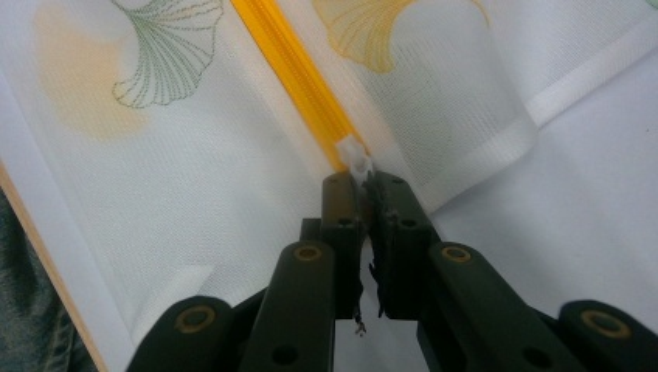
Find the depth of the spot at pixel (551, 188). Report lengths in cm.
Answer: ~12.6 centimeters
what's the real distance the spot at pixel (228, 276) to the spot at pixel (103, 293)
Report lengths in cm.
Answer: ~5.5 centimeters
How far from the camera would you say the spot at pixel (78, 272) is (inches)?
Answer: ~5.1 inches
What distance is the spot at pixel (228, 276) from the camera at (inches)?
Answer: ~4.6 inches
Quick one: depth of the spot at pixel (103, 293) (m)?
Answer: ~0.130 meters
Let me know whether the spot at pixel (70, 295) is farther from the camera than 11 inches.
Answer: No
